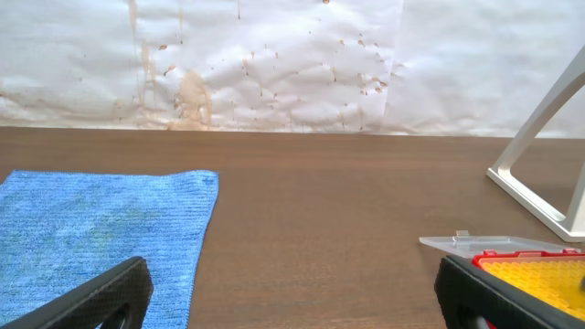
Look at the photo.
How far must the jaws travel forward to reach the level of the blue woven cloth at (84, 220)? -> Approx. 204mm.
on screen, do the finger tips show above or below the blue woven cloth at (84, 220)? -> Below.
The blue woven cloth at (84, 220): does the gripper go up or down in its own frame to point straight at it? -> Down.
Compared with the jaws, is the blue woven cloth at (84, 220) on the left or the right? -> Left.
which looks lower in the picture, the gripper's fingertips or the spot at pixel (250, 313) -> The spot at pixel (250, 313).
